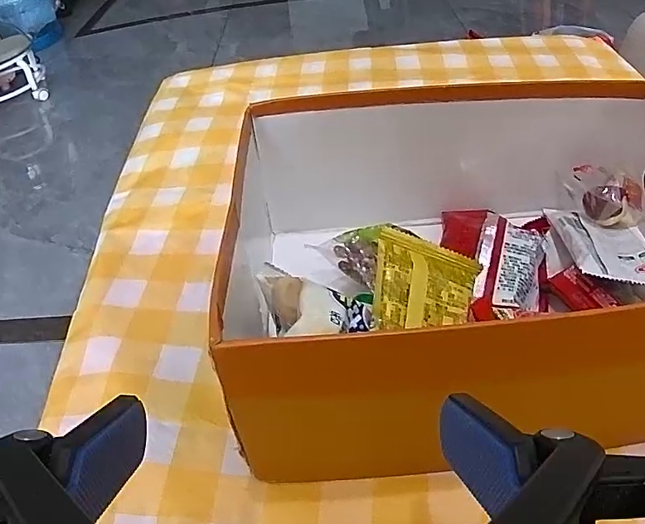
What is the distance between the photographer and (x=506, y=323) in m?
0.24

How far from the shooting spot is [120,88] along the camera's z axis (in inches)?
70.26

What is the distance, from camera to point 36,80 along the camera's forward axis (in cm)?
178.9

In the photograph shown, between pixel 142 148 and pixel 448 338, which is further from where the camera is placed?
pixel 142 148

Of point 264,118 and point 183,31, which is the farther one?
point 183,31

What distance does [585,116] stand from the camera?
414mm

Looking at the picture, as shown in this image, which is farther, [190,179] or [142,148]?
[142,148]

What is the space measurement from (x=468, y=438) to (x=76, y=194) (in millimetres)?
1370

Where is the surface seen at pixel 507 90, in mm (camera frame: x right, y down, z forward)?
(128, -117, 403)

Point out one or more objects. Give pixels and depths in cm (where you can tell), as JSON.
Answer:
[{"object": "yellow checked table", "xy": [174, 169], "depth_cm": 57.7}, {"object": "orange box", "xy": [506, 393]}, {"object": "clear wrapped sweet", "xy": [609, 198]}, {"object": "yellow packet", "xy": [419, 277], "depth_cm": 34.7}]

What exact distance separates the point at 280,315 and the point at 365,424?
90 mm

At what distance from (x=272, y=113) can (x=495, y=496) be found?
0.34 m

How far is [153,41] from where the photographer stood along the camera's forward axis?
2.06 metres

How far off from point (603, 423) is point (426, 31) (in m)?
1.83

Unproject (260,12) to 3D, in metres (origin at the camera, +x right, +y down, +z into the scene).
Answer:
(-0.224, -0.930, 2.178)

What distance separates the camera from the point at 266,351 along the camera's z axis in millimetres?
250

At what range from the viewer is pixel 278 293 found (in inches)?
13.76

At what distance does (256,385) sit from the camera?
26.4cm
